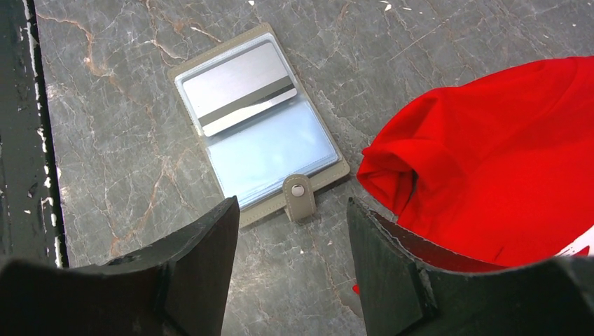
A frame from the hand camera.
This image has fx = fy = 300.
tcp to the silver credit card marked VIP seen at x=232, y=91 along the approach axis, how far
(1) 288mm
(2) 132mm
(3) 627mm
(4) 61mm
(2) 132mm
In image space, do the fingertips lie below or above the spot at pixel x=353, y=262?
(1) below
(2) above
(2) above
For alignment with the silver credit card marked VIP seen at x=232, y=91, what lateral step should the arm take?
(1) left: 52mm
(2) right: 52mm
(1) left: 52mm
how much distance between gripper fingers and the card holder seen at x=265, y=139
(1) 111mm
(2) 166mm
(1) 111mm
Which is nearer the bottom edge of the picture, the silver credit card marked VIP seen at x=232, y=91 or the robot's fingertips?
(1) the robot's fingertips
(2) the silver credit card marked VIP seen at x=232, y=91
(1) the robot's fingertips
